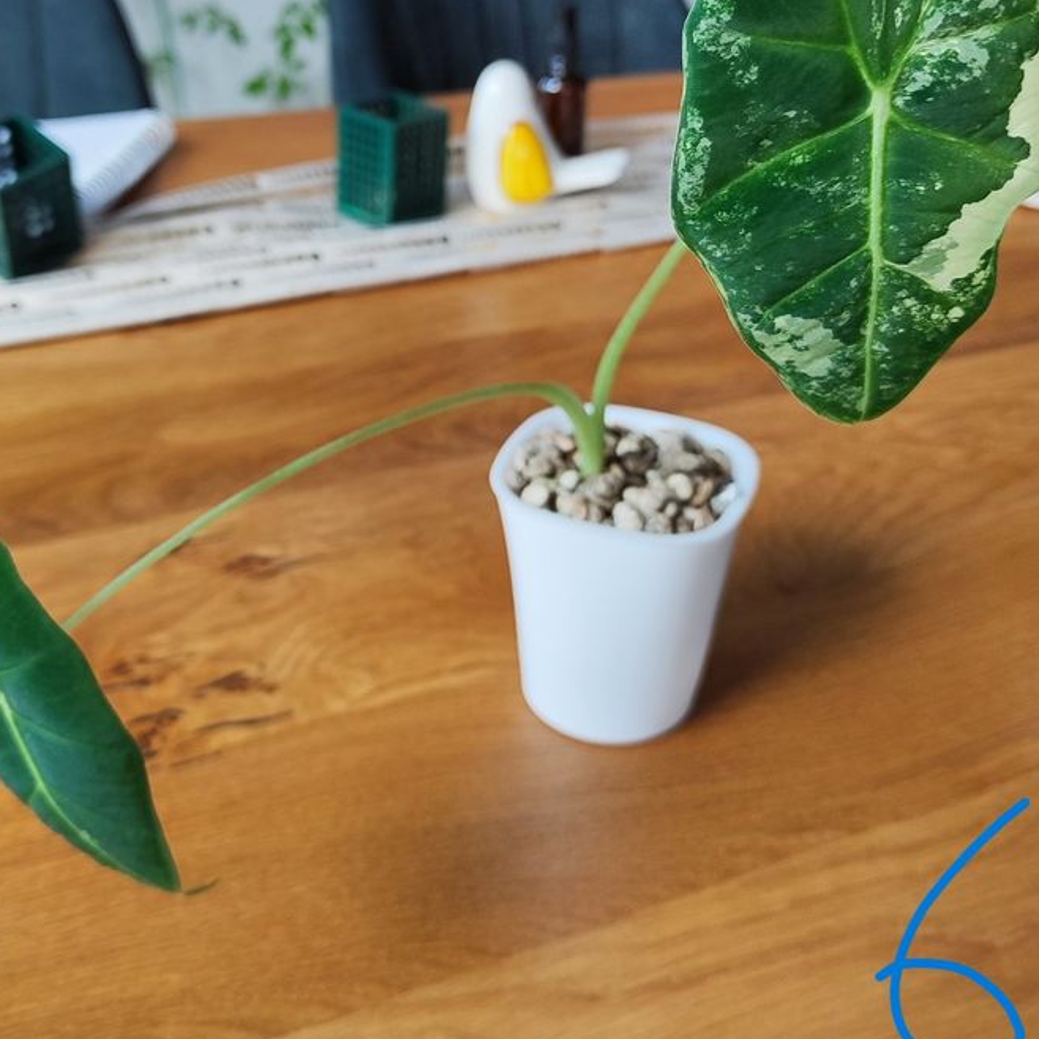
Input: Give me the depth of the brown glass bottle. Measure in centimetres. Round it.
Output: 99 cm.
Input: What is the true length of the brown glass bottle, not its size in pixels (centimetres)? Round it.
Output: 7 cm.
Input: What's the minimum gripper opening that fits around the white egg-shaped ornament (centimetres)? Round it.
Output: 5 cm.
Input: Is the brown glass bottle's width under 4 cm?
Output: Yes.
